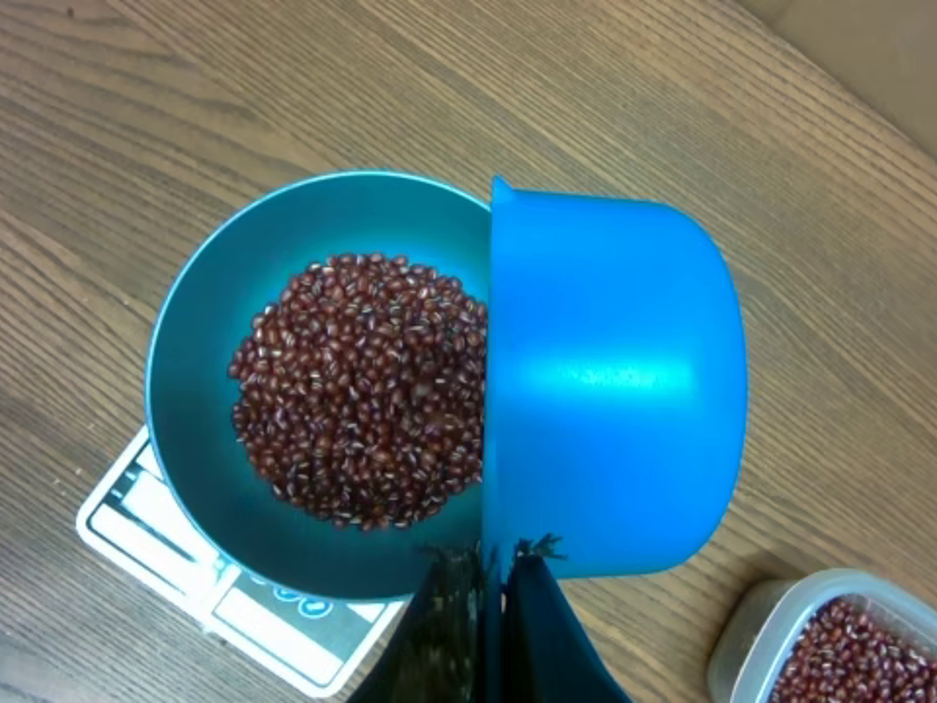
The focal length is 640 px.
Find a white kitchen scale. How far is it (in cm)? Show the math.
Location: (309, 635)
Opposite edges: (102, 480), (363, 657)
Span in the image = sqrt((363 - 102)^2 + (657 - 480)^2) = 315 px
True span: about 15.2 cm
Distance = focal length * true span / span in the image = 640 * 15.2 / 315 = 30.9 cm
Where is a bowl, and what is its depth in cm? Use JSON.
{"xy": [358, 211], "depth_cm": 27.4}
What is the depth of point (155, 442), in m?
0.227
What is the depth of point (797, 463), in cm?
37.9
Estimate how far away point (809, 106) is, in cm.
40.9
